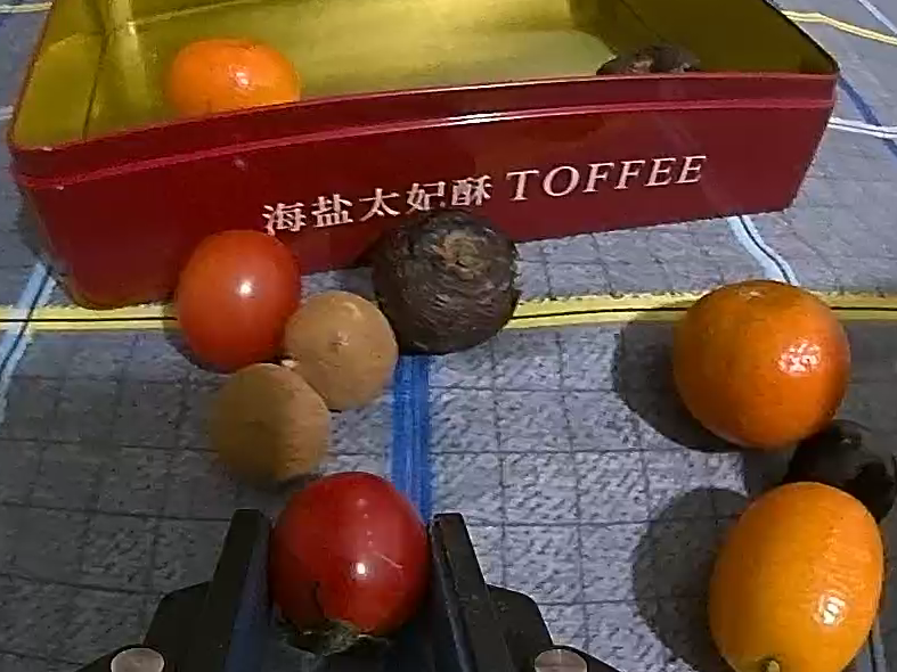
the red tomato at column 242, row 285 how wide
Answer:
1.0 in
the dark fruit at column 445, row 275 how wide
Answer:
1.3 in
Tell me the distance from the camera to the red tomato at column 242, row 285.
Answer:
5.8 in
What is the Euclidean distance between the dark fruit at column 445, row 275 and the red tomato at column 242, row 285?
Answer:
1.7 in
